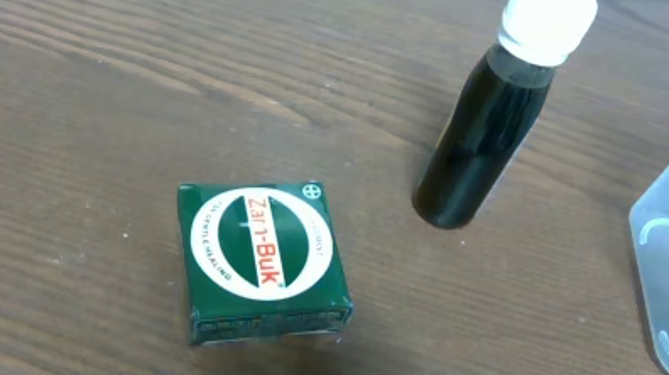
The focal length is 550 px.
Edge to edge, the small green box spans 5.9 cm.
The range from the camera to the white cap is 19.4 cm.
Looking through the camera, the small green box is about 20.6 cm away.
